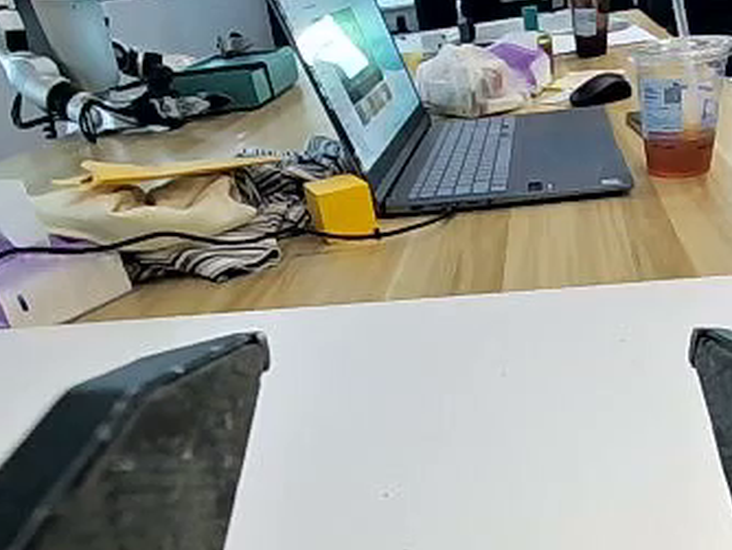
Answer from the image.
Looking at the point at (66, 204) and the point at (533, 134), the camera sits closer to the point at (66, 204).
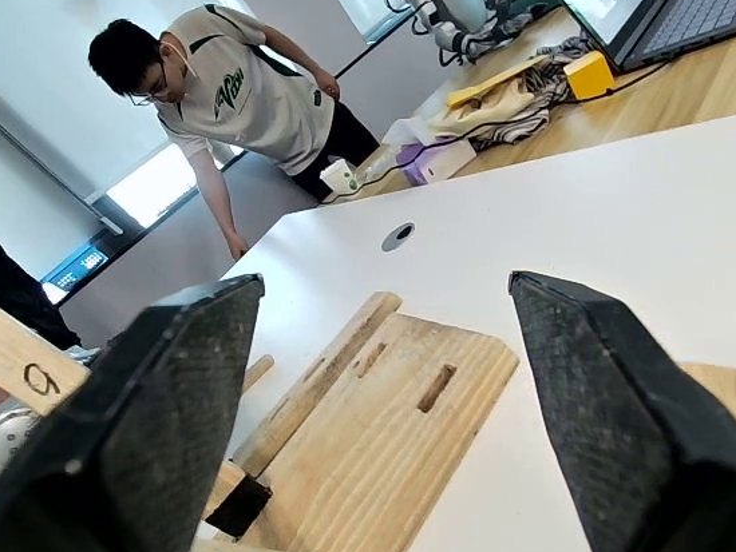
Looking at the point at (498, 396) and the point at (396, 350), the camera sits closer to the point at (498, 396).
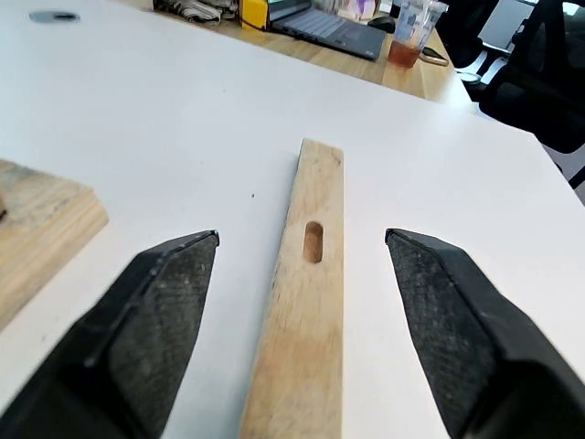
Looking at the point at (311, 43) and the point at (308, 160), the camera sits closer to the point at (308, 160).
